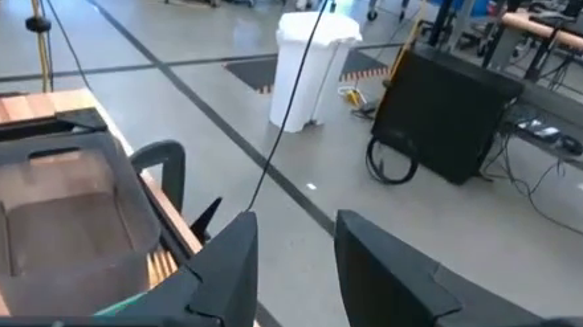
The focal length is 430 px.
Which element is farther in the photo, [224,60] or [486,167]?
[224,60]

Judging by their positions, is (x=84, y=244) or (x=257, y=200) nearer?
(x=84, y=244)

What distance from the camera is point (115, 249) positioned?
1.492 feet

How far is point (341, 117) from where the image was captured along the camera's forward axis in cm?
270.1

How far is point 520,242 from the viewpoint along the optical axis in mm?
2026

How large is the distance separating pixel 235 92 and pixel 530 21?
1635mm

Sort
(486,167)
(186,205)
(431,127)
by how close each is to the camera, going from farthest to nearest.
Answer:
1. (486,167)
2. (431,127)
3. (186,205)

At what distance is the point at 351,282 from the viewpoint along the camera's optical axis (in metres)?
0.094

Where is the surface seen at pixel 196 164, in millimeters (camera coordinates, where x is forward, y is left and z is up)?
(1998, 451, -5)

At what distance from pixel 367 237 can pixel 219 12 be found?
421.2cm

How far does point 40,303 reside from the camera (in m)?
0.352

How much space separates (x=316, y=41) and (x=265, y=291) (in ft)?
3.988

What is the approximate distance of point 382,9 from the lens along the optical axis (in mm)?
4990

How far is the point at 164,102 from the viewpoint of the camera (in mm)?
2409

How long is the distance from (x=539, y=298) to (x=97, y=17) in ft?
11.187

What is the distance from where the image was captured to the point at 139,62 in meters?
2.764

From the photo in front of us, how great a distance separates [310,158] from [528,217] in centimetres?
111.2

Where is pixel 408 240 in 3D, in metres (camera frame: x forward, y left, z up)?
(1.875, -0.494, -0.326)

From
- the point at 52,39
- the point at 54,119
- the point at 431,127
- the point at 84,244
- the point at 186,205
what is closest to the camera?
the point at 84,244

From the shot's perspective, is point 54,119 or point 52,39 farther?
point 52,39

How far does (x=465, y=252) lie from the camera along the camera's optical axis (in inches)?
74.45

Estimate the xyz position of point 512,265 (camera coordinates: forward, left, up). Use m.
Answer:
(1.885, -0.926, -0.430)

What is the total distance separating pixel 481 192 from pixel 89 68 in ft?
7.807
